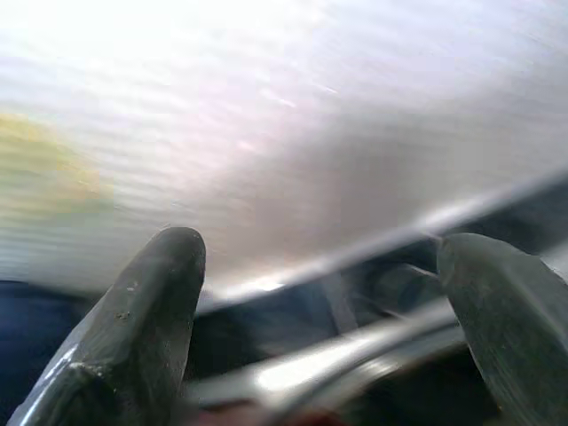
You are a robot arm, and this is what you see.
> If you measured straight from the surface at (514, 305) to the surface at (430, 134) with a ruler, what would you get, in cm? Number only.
11.9
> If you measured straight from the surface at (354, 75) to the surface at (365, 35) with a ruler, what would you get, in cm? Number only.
1.5
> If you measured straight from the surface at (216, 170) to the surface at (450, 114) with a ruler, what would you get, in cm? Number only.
10.9
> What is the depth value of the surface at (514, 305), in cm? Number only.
6.8
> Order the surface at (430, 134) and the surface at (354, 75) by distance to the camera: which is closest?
surface at (354, 75)
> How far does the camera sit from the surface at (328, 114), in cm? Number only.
14.8
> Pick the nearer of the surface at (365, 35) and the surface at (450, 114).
surface at (365, 35)
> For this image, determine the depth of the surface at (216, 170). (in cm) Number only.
16.2
